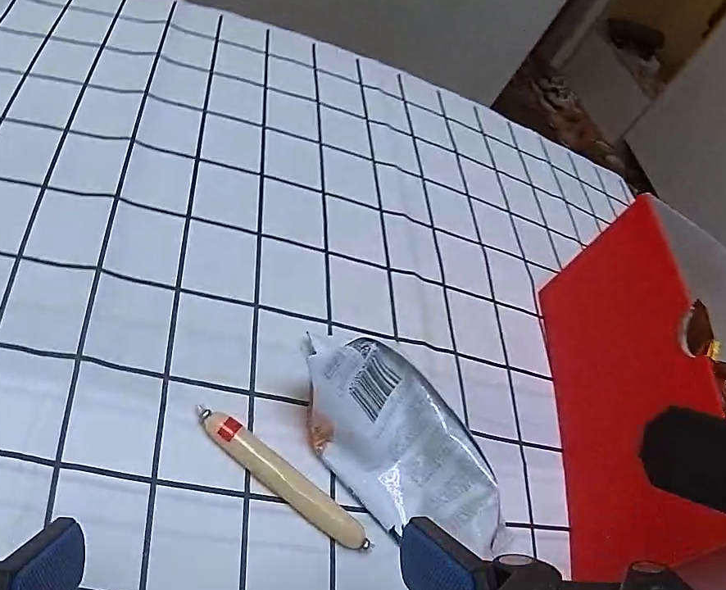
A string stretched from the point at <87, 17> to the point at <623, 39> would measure 2888 millimetres.
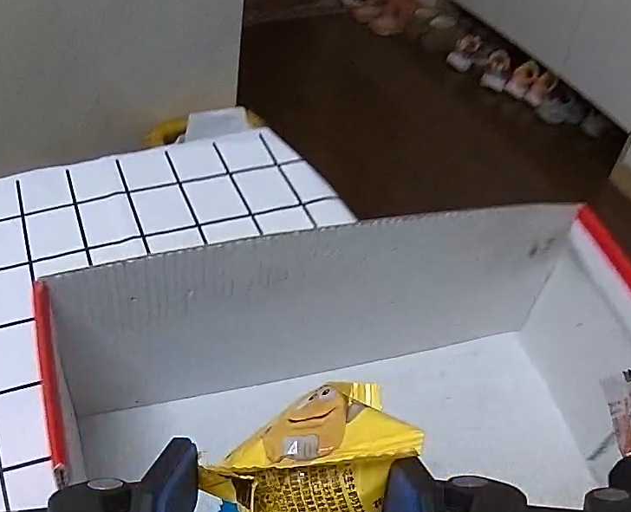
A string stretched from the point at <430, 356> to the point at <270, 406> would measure 103 millimetres.
